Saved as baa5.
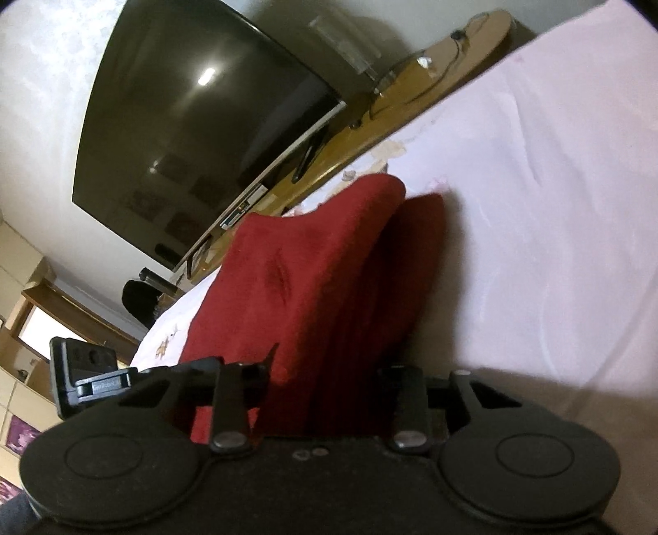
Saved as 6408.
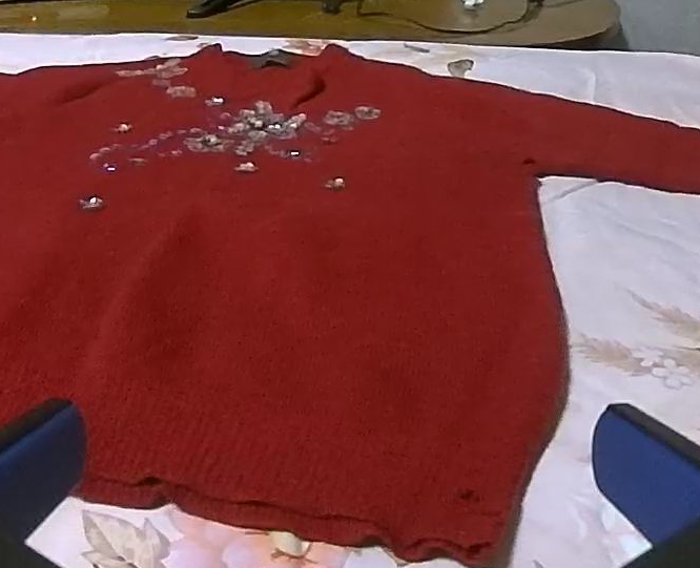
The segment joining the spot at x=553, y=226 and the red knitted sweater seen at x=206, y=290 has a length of 21.7 centimeters.
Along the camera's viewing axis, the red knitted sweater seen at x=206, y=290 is 41.7 centimeters out.
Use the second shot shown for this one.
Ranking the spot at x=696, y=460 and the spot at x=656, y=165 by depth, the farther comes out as the spot at x=656, y=165.
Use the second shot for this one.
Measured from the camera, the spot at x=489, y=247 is 45.0 centimeters away.
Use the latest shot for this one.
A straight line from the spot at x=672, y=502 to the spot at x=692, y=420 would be 26.1 centimeters long.
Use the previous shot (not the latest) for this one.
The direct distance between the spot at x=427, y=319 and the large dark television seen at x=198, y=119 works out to 89.6 centimeters.
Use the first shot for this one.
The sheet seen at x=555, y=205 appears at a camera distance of 12.2 centimeters.
